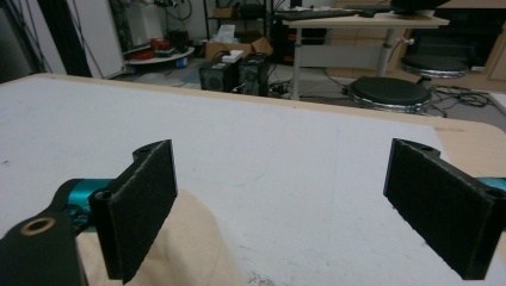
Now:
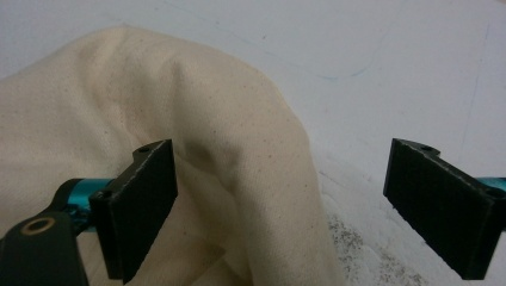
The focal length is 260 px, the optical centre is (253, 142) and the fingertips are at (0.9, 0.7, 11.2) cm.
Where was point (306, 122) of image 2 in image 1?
[227, 216]
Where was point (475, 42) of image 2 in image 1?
[331, 140]
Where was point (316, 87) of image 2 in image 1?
[232, 193]
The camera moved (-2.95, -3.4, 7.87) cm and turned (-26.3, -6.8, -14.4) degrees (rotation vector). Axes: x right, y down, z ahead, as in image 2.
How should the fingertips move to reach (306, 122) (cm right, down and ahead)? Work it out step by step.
Same point in image 1: (227, 216)
Lens distortion: small
With the camera's turn undone = (227, 216) rotated by (26.3, 6.8, 14.4) degrees = (256, 91)
Shift in x = 256 − 306 = -50 px
Pixels from centre = 256 − 253 = 3 px
Depth = (focal length × move right − pixels from centre × move ahead) ÷ shift = (260 × (-2.95) − 3 × 7.87) ÷ (-50) = (-767 − 23.61) ÷ (-50) = -790.61 ÷ (-50) = 15.8 cm
Right of the camera = (x − centre x) × depth ÷ focal length = (306 − 253) × 15.8 ÷ 260 = 3.2 cm
Down from the camera = (y − centre y) × depth ÷ focal length = (122 − 142) × 15.8 ÷ 260 = -1.2 cm
From the fingertips = (right, down, depth) − fingertips = (3.2, -1.2, 15.8) − (0.9, 0.7, 11.2) = (2.3, -1.9, 4.6) cm
Would closing now pinch that exact spot? no
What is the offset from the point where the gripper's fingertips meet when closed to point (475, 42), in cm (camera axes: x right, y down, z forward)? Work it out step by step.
Same point in image 1: (331, 140)
Lens distortion: small
With the camera's turn undone = (331, 140) rotated by (26.3, 6.8, 14.4) degrees = (390, 37)
Shift in x = 390 − 475 = -85 px
Pixels from centre = 390 − 253 = 137 px
Depth = (focal length × move right − pixels from centre × move ahead) ÷ shift = (260 × (-2.95) − 137 × 7.87) ÷ (-85) = (-767 − 1078.19) ÷ (-85) = -1845.19 ÷ (-85) = 21.7 cm
Right of the camera ≈ 18.7 cm
Down from the camera ≈ -8.5 cm
From the fingertips = (right, down, depth) − fingertips = (18.7, -8.5, 21.7) − (0.9, 0.7, 11.2) = (17.8, -9.2, 10.5) cm
Would closing now pinch that exact spot? no
